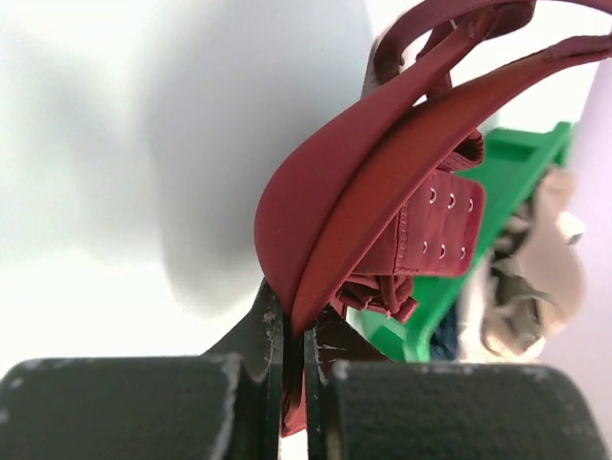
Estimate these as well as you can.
I'm wondering how far point (598, 221) is from the bra @ (359, 193).
Answer:
0.771 m
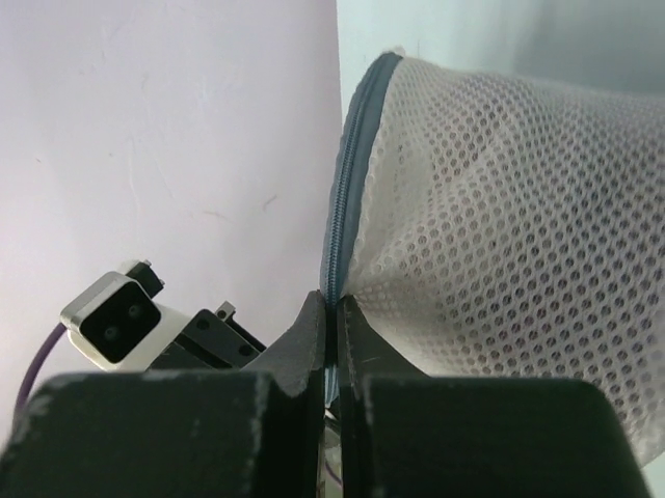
I'm wondering how far point (333, 237) is from point (293, 169).
Answer:
0.583 m
